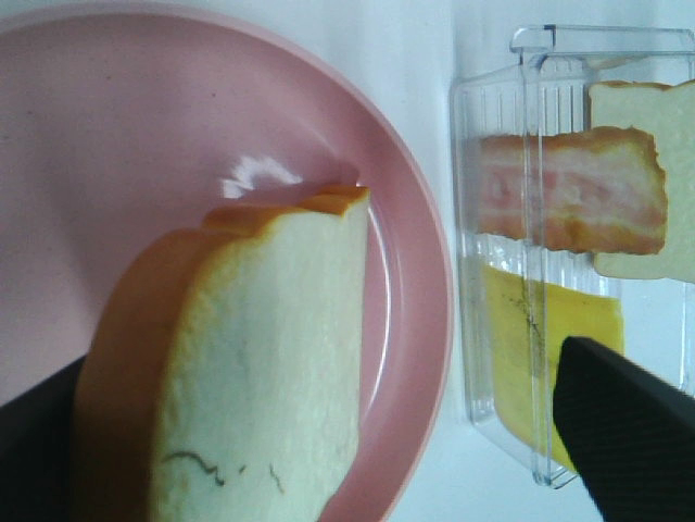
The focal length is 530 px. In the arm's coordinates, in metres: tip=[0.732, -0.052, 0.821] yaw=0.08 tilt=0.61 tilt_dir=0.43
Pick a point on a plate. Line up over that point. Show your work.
Plate: pixel (148, 113)
Where the gripper would land: (211, 292)
Error right in the picture ≈ -0.019 m
Error up in the picture ≈ 0.060 m
Picture right, in the arm's axes = (cos(yaw), sin(yaw)) = (cos(0.08), sin(0.08)) = (0.997, 0.080)
Picture up, in the arm's axes = (-sin(yaw), cos(yaw)) = (-0.080, 0.997)
Move = error right · picture right + error up · picture up = -0.019 · (0.997, 0.080) + 0.060 · (-0.080, 0.997) = (-0.024, 0.058) m
Target = tip + move = (0.732, -0.052) + (-0.024, 0.058) = (0.708, 0.006) m
Length of the move = √((-0.024)² + 0.058²) = 0.063 m
Lined up before the move (within 0.02 m)? 0.063 ≥ 0.02, so no
